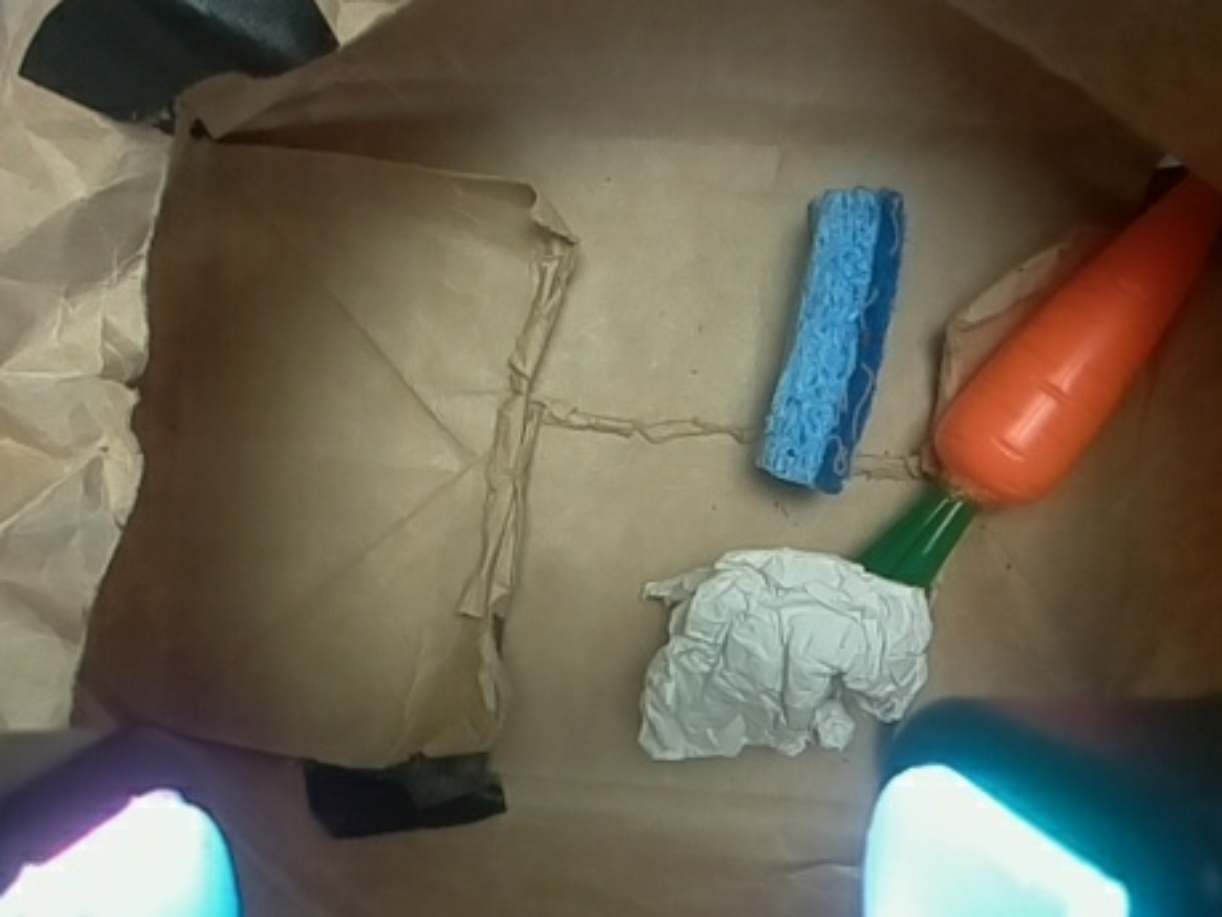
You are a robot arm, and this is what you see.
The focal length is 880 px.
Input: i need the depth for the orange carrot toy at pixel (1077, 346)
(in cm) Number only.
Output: 18.7
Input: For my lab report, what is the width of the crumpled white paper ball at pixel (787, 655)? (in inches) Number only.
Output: 2.2
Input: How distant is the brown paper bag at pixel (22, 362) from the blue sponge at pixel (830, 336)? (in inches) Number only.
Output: 6.2
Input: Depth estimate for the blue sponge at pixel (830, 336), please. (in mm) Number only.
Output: 191
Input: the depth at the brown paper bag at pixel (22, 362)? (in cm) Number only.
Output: 11.8
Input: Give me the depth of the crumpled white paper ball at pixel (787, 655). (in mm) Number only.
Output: 180
